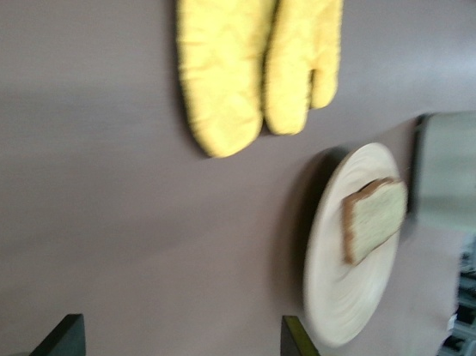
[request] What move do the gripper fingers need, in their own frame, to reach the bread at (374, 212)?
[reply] right by 0.272 m, up by 0.027 m, forward by 0.351 m
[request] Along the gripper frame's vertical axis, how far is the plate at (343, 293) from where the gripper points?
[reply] down by 0.103 m
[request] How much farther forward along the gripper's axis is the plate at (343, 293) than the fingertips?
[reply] approx. 0.355 m
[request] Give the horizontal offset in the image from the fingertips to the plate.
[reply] right by 0.231 m
